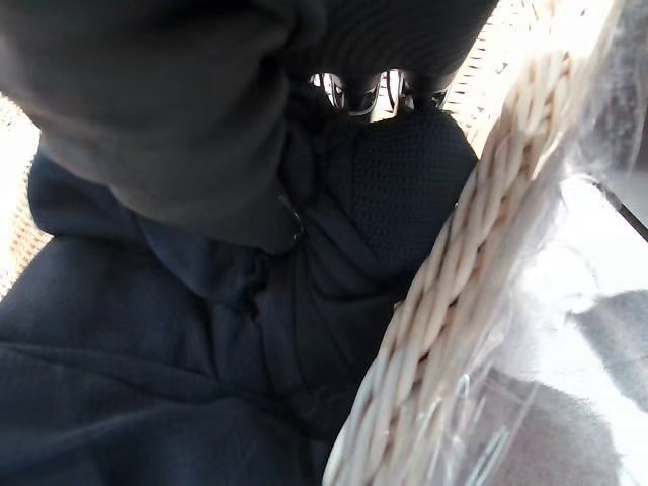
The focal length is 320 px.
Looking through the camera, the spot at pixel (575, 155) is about 0.151 m away.
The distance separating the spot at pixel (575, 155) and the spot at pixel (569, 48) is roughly 0.051 m.
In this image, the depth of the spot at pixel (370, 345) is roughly 0.121 m.
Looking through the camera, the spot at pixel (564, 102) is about 0.145 m away.
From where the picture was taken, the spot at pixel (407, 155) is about 0.098 m away.
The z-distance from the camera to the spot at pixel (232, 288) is 0.113 m.
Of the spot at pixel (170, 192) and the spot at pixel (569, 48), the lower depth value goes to the spot at pixel (170, 192).
